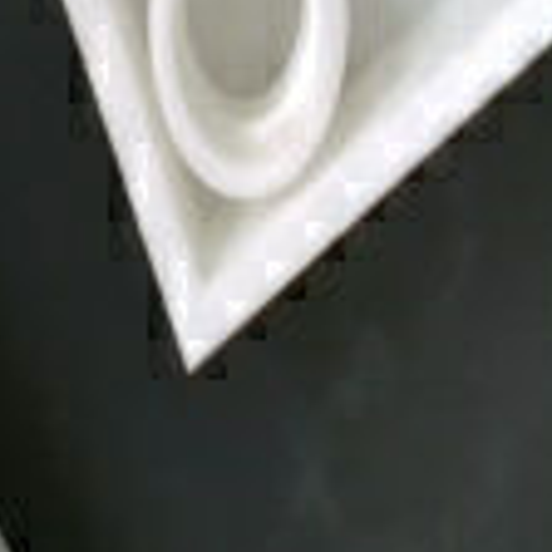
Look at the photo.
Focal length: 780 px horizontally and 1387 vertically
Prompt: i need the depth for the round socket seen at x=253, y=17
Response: Approx. 147 mm

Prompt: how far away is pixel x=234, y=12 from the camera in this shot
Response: Approx. 147 mm

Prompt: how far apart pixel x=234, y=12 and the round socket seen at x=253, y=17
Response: Approx. 4 mm

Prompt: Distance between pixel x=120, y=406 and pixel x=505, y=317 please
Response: Approx. 82 mm

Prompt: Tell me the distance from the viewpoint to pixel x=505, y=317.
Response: Approx. 169 mm

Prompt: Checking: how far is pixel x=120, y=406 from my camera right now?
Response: Approx. 164 mm

